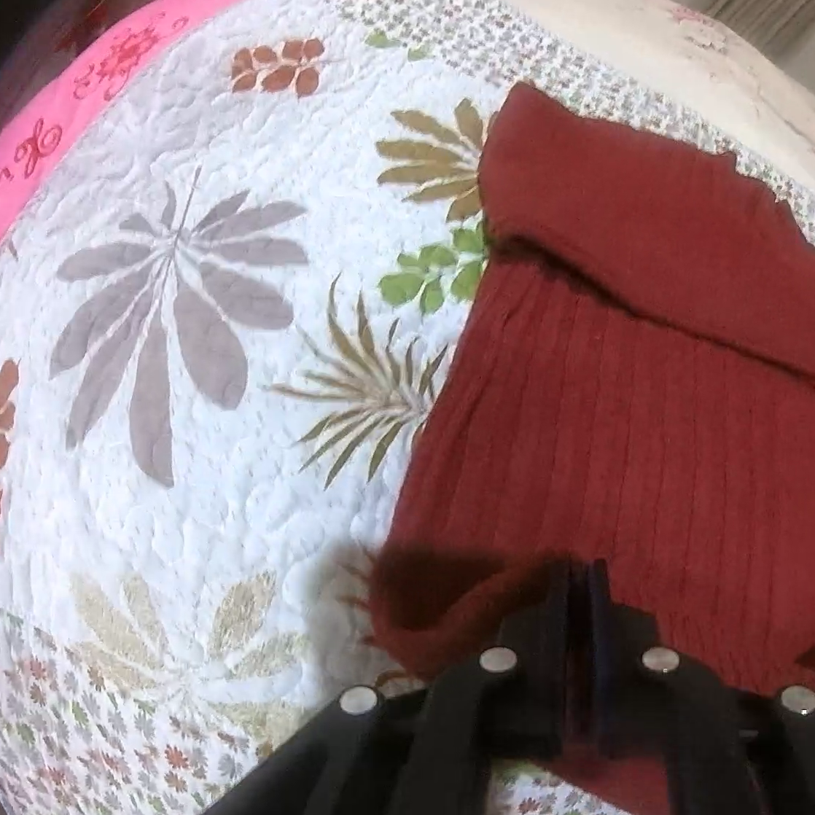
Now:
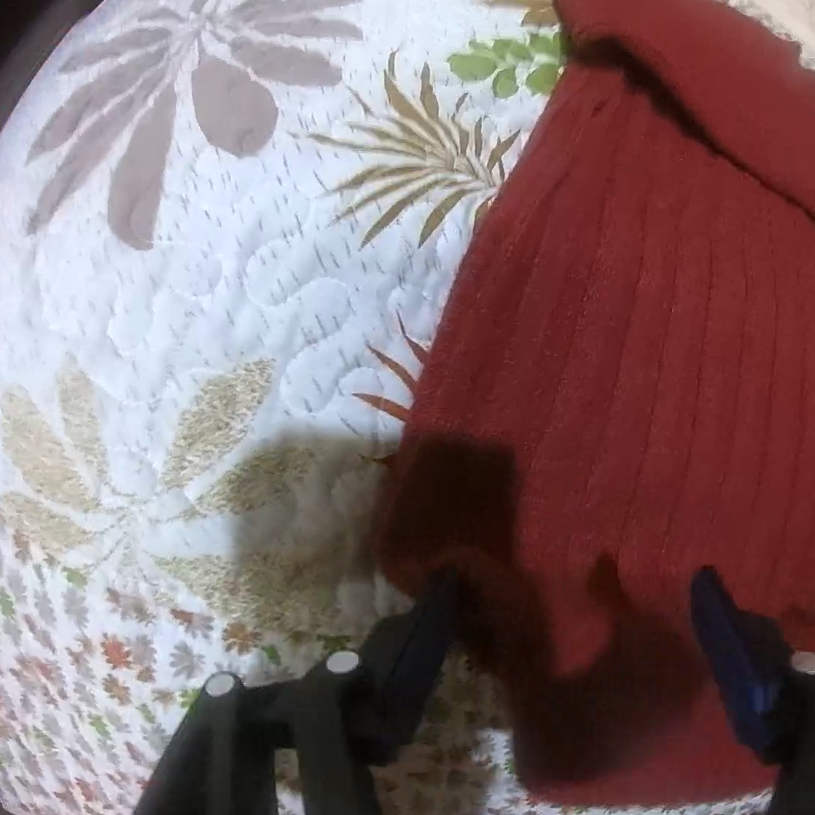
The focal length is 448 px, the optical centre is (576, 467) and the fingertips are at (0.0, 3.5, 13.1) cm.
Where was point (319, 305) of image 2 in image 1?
[301, 533]
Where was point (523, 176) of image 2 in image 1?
[450, 393]
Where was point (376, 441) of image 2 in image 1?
[354, 628]
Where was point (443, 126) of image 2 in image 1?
[378, 362]
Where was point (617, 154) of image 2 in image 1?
[533, 353]
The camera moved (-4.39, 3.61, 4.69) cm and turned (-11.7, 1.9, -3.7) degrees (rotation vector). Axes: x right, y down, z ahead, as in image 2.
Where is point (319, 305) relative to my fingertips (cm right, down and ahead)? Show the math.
In image 1: (301, 533)
Lens distortion: too large to triangulate
Depth ≈ 11.2 cm
Right of the camera ≈ -7.7 cm
Down from the camera ≈ -4.9 cm
Offset = (right, down, depth) − fingertips = (-7.7, -4.9, 11.2) − (0.0, 3.5, 13.1) = (-7.7, -8.4, -1.9) cm
Between the fingers? no
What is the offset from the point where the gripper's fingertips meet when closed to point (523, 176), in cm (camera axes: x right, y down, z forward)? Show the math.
In image 1: (450, 393)
Lens distortion: too large to triangulate
Depth ≈ 14.5 cm
Right of the camera ≈ -2.0 cm
Down from the camera ≈ -11.2 cm
Offset = (right, down, depth) − fingertips = (-2.0, -11.2, 14.5) − (0.0, 3.5, 13.1) = (-2.0, -14.7, 1.4) cm
Between the fingers? no
